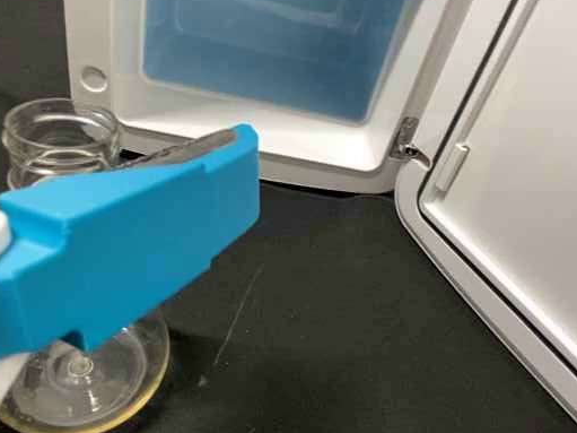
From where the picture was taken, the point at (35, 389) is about 0.21 m away.
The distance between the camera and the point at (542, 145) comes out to 0.28 m.
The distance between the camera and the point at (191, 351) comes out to 0.26 m.
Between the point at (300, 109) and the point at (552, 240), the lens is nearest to the point at (552, 240).
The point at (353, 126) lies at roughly 0.44 m from the camera.
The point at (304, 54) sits 0.46 m from the camera.
